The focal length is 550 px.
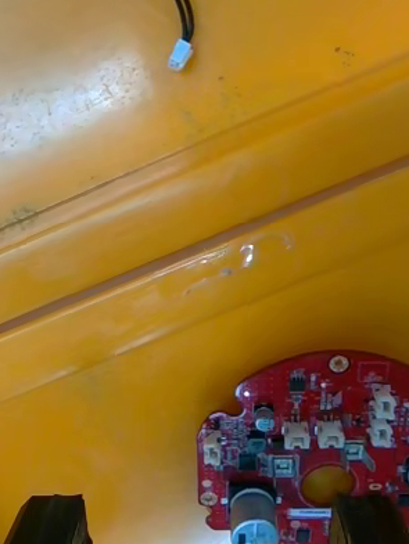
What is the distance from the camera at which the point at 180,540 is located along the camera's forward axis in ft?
0.69

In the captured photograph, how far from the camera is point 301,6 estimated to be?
16.7 centimetres

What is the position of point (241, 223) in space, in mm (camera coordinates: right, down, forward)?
(8, -11, 119)

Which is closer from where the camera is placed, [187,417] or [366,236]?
[366,236]

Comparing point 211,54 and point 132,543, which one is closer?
point 211,54

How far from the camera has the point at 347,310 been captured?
0.19 meters

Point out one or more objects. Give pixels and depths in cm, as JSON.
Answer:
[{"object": "round red circuit board", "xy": [330, 447], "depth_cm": 18.7}]

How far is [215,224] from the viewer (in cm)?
11.9

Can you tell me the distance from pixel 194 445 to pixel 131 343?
0.09 metres

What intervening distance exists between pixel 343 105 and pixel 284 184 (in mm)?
20

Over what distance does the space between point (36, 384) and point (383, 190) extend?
0.09 metres

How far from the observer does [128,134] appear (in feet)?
0.58

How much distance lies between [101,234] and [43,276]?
0.02 meters

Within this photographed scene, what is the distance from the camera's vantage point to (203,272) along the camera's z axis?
11.9cm

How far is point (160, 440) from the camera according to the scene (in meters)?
0.20

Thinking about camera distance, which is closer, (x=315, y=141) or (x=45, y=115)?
(x=315, y=141)

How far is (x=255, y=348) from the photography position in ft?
0.63

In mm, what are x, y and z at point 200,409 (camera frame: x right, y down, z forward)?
(-1, 49, 197)
